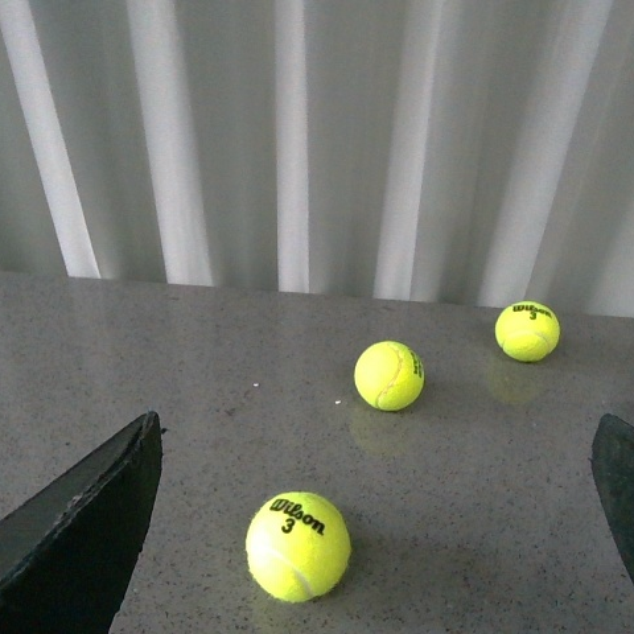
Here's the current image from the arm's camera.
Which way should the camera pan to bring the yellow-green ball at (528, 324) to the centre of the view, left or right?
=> right
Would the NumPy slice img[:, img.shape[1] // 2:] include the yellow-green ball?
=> yes
